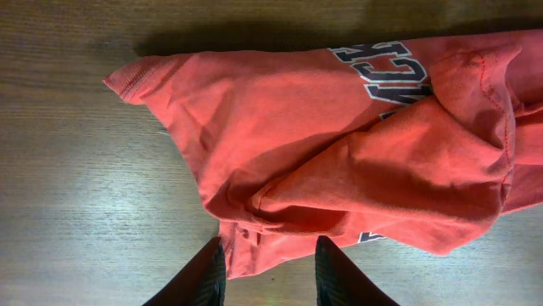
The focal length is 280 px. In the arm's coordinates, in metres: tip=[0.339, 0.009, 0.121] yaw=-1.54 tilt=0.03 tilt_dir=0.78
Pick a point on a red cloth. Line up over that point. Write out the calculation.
Red cloth: at (310, 169)
Spot straight below the gripper: (273, 142)
Offset right in the image ≈ 0.024 m
Offset up in the image ≈ -0.015 m
Image right, in the arm's axes = (cos(yaw), sin(yaw)) = (cos(-1.54), sin(-1.54)) = (0.031, -1.000)
Image up, in the arm's axes = (-sin(yaw), cos(yaw)) = (1.000, 0.031)
Move = offset right × image right + offset up × image up = 0.024 × (0.031, -1.000) + (-0.015) × (1.000, 0.031) = (-0.014, -0.024) m
Target = tip + move = (0.339, 0.009) + (-0.014, -0.024) = (0.325, -0.015) m
Length of the move = √((-0.014)² + (-0.024)²) = 0.028 m
Lined up already (within 0.02 m)? 0.028 ≥ 0.02, so no
